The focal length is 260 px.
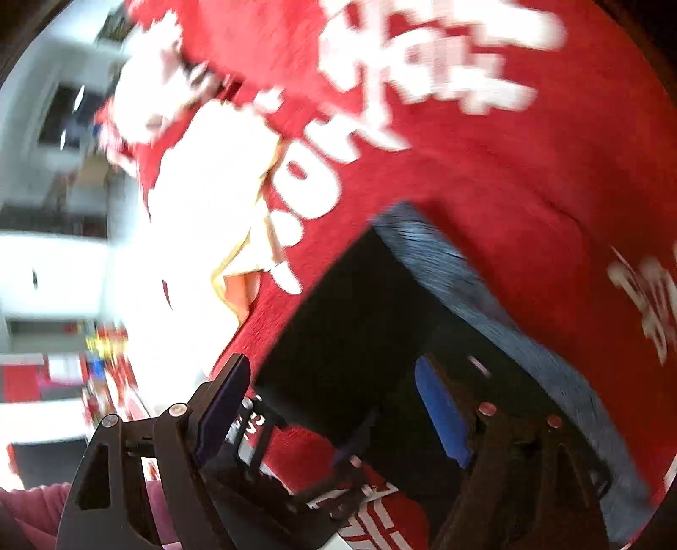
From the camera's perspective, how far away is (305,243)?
0.912 feet

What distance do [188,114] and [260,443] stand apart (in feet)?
2.363

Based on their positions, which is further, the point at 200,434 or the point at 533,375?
the point at 533,375

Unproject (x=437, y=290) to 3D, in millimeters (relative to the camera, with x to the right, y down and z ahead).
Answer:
(81, 3, 190)

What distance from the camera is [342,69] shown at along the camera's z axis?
0.615 ft

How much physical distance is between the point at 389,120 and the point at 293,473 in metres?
0.431

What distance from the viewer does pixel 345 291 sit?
199 millimetres

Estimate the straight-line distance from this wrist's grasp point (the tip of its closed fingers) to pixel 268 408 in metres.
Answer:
0.083

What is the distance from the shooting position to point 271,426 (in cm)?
16.2

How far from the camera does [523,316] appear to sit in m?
0.185

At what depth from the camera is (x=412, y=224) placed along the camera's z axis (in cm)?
20.0

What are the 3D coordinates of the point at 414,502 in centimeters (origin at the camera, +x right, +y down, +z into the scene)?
(9.2, 24.2, 20.7)

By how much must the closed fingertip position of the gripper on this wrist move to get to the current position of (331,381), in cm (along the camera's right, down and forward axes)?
(-0.2, 3.3, 5.6)

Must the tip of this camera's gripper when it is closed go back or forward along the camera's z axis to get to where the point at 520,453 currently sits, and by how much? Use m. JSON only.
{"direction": "back", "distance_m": 0.075}

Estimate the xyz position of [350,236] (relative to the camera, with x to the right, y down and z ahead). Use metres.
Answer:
(0.018, -0.051, 0.257)

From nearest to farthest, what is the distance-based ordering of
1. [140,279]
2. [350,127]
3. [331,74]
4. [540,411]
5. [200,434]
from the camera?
1. [200,434]
2. [540,411]
3. [331,74]
4. [350,127]
5. [140,279]

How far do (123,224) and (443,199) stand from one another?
3.124 metres

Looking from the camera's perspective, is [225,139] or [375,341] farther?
[225,139]

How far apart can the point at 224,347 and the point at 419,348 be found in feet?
0.820

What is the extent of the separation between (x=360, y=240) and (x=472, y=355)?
0.130 metres

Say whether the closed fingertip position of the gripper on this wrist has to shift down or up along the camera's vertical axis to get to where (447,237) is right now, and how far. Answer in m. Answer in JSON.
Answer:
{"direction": "up", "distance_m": 0.082}

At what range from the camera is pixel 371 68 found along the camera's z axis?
0.538ft

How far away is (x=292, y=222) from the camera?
287 millimetres

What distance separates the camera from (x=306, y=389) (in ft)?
0.586

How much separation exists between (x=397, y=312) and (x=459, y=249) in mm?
83

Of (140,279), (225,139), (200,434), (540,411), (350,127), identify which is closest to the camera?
(200,434)
